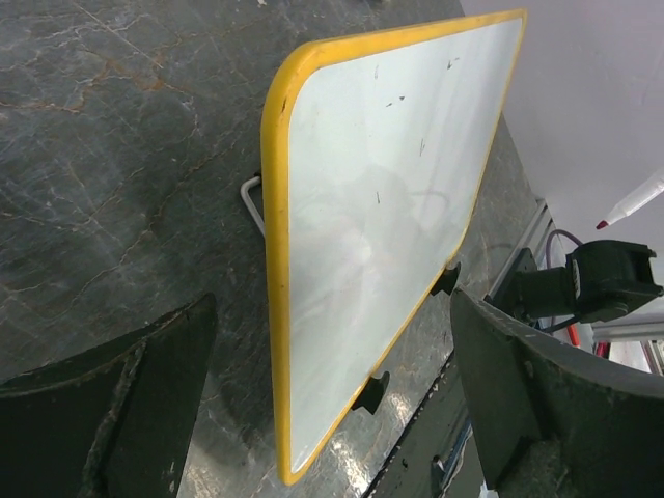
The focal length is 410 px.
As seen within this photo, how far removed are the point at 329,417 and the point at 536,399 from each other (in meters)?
0.16

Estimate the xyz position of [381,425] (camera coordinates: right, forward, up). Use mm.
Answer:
(32, 307, -133)

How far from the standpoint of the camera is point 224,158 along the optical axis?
25.6 cm

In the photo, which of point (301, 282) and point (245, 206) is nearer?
point (301, 282)

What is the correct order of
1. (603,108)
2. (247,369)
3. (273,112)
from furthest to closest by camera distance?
(603,108) > (247,369) > (273,112)

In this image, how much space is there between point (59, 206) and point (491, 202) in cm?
52.0

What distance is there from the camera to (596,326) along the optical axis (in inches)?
32.75

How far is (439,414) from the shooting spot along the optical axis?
1.196 ft

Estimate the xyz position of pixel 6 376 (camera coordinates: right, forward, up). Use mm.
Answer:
(-130, 158, -50)

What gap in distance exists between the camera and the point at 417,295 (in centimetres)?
31.3

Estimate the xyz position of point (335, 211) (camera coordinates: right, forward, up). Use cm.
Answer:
(-0.1, 14.2, 1.4)

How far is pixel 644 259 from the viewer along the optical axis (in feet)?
1.48

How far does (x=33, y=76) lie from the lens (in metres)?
0.19

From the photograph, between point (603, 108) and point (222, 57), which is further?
point (603, 108)

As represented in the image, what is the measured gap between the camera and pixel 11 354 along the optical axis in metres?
0.16

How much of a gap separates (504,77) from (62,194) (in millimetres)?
304

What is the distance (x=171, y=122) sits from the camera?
0.23 m

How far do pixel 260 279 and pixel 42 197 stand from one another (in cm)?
12.1

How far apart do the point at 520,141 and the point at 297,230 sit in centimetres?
72.8

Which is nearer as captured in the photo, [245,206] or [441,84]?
[441,84]

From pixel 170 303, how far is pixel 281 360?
0.305ft

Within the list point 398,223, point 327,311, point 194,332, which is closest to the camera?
point 194,332

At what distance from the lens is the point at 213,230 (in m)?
0.24
